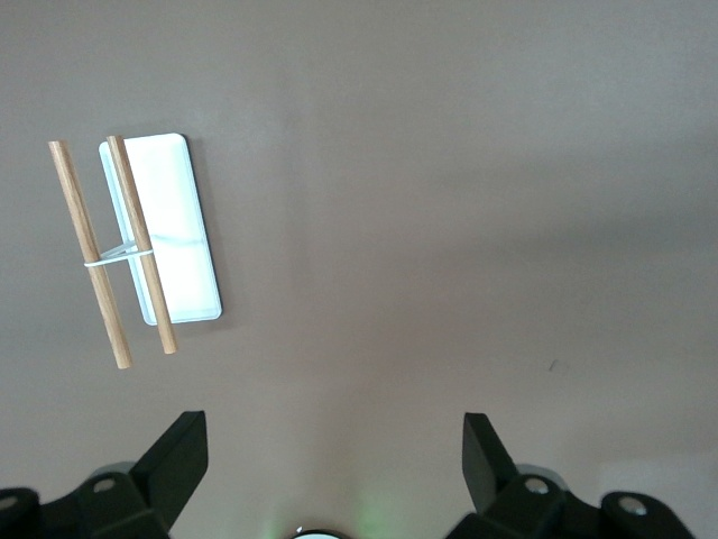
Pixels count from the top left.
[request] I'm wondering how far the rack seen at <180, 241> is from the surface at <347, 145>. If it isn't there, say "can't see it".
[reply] 247 millimeters.
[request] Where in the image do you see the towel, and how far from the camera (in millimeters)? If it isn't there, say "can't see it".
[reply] can't see it
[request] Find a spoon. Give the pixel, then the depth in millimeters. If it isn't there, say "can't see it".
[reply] can't see it
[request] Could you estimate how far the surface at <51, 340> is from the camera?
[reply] 605 millimeters.
